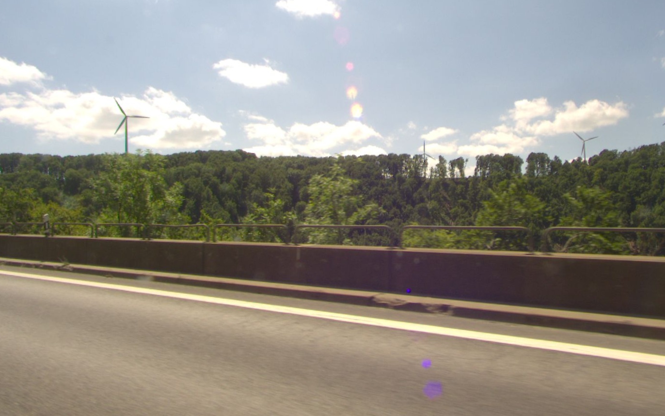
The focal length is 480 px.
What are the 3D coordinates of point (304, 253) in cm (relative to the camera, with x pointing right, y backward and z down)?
(-52, -946, 86)

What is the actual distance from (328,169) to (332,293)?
6.85 metres

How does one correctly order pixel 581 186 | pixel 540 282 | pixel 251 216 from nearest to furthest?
pixel 540 282 < pixel 581 186 < pixel 251 216

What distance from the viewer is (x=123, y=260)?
13.3 meters

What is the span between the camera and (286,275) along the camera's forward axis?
973cm

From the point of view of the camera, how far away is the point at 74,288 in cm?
1034

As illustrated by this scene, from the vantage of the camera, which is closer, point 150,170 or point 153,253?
point 153,253

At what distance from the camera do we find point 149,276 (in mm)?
11430

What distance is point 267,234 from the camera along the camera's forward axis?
22054 millimetres

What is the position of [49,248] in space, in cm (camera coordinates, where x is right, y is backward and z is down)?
(-864, -1570, 121)

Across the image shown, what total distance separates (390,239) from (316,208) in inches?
264

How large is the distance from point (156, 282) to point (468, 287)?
6.98m

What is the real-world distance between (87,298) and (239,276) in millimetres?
2807

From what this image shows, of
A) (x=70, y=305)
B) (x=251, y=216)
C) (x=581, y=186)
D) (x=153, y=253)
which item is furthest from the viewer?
(x=251, y=216)

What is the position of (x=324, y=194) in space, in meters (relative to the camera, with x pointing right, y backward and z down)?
(-0.20, -15.49, -0.42)

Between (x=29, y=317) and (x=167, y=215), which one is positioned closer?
(x=29, y=317)

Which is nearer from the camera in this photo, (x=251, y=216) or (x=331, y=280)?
(x=331, y=280)

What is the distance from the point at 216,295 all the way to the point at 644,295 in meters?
7.06

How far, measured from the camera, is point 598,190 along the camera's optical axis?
1348 cm

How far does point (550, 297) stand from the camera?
21.6 feet

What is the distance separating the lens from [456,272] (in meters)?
7.49

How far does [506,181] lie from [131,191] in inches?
708

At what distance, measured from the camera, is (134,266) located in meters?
12.9
